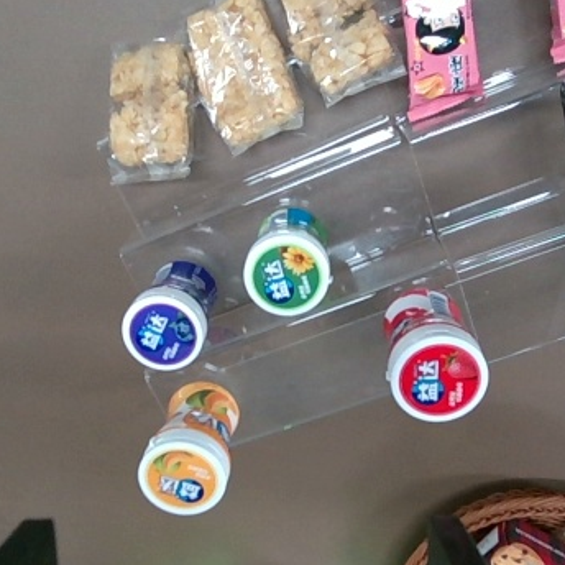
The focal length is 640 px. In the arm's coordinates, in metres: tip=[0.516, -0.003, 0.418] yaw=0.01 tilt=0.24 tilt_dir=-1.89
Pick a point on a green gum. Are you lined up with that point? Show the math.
Green gum: at (288, 270)
Where the gripper would land: (306, 246)
Error right in the image ≈ -0.011 m
Error up in the image ≈ -0.015 m
Image right, in the arm's axes = (cos(yaw), sin(yaw)) = (cos(0.01), sin(0.01)) = (1.000, 0.010)
Image up, in the arm's axes = (-sin(yaw), cos(yaw)) = (-0.010, 1.000)
Move = error right × image right + error up × image up = -0.011 × (1.000, 0.010) + (-0.015) × (-0.010, 1.000) = (-0.011, -0.015) m
Goal = tip + move = (0.516, -0.003) + (-0.011, -0.015) = (0.505, -0.018) m
Distance to move = √((-0.011)² + (-0.015)²) = 0.019 m
Lined up (within 0.02 m)? 0.019 < 0.02, so yes
